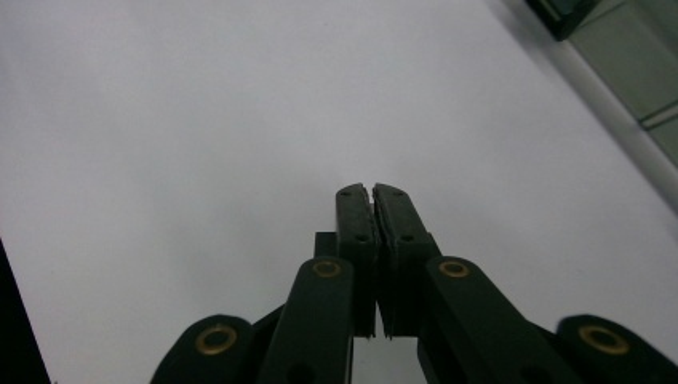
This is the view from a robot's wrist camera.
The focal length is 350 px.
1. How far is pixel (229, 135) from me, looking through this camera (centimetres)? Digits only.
15.0
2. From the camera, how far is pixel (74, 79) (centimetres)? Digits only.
16.3
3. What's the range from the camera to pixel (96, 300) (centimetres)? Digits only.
14.2
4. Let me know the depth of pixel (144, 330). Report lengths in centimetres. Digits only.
13.8
